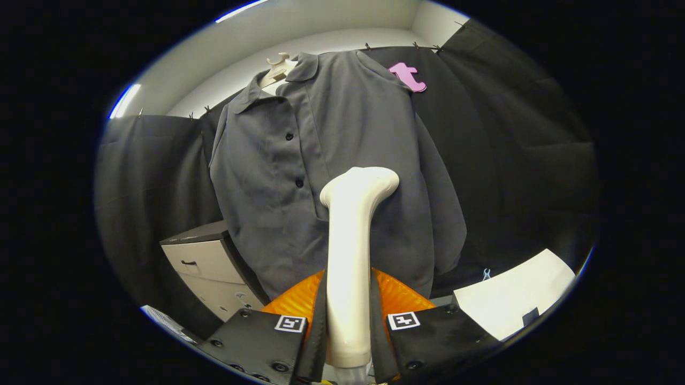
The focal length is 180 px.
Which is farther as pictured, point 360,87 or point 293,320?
point 360,87

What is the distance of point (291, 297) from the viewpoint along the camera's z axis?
93 millimetres

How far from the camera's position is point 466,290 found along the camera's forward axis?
479 millimetres

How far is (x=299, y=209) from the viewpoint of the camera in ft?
0.937

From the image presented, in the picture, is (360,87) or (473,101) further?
(473,101)

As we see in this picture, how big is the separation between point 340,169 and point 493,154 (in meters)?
0.973

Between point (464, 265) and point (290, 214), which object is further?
point (464, 265)

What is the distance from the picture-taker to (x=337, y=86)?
25.9 cm

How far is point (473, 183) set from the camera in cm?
76.3

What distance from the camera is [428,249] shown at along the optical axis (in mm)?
240

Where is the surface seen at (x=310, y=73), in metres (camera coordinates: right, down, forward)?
(-0.074, -0.294, 0.261)

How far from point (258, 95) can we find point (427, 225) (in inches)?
16.88

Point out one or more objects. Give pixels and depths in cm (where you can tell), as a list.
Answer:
- grey drawer cabinet [206, 267]: 37.6 cm
- small blue clip [485, 274]: 79.4 cm
- cream garment steamer [350, 251]: 12.0 cm
- grey button-up shirt [332, 161]: 27.1 cm
- pale hanger [278, 68]

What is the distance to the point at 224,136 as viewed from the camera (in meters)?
0.317

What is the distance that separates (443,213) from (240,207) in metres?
0.390

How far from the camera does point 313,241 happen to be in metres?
0.287

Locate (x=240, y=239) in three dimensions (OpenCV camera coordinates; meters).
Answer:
(-0.222, 0.095, 0.308)

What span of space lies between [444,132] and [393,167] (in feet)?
2.515
